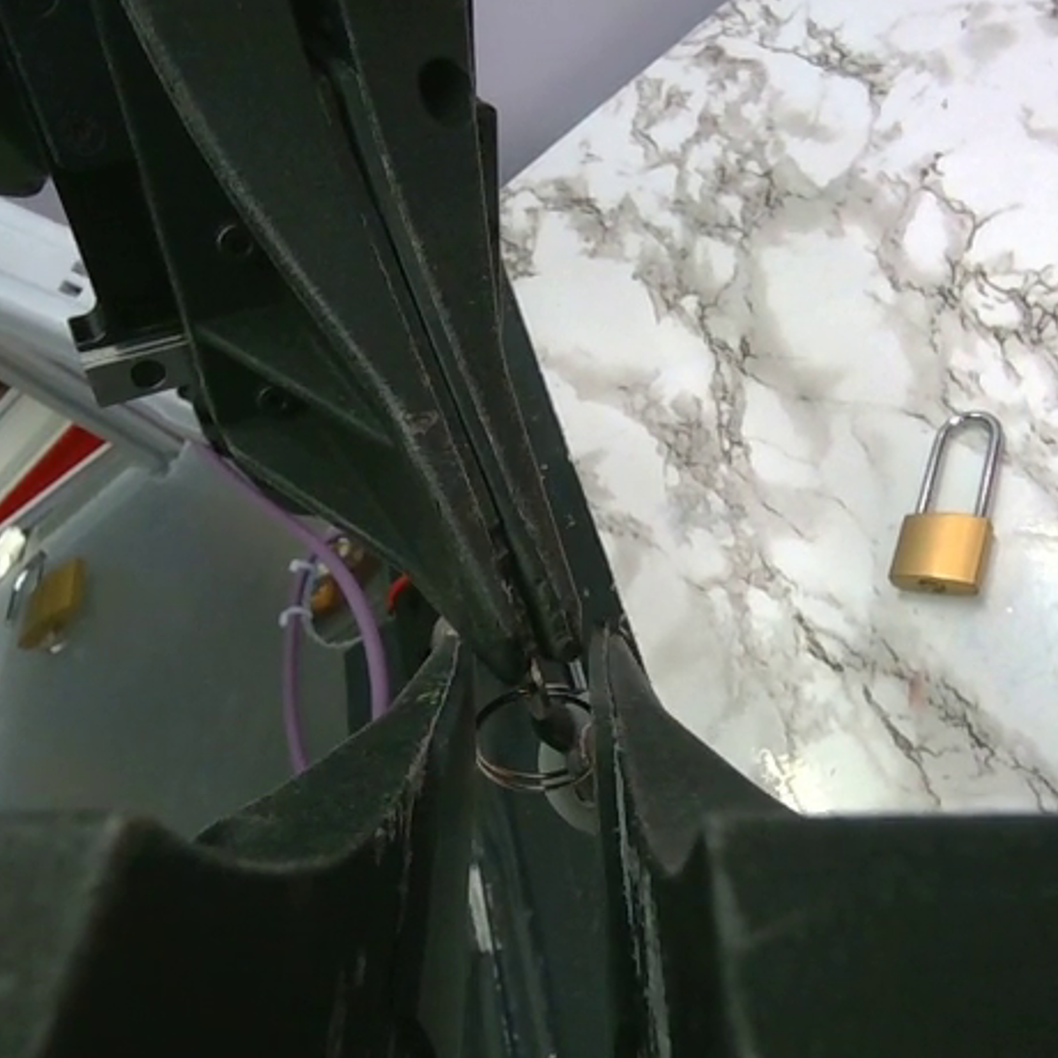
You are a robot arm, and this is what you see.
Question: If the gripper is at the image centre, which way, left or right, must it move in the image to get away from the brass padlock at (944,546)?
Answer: Left.

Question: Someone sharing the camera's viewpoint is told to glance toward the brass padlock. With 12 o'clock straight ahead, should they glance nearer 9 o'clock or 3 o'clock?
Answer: 3 o'clock.

